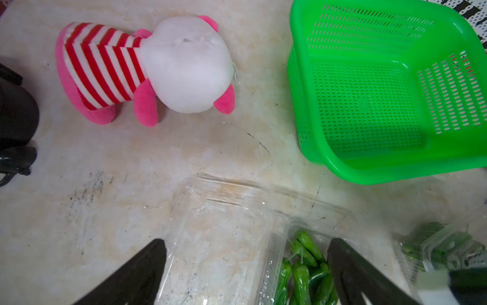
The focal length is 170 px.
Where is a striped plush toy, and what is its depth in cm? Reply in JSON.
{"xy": [115, 67], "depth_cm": 18.4}
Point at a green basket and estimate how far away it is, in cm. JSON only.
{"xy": [388, 65], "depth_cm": 37.9}
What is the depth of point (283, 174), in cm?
27.8
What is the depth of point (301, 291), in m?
0.217
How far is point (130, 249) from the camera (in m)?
0.213
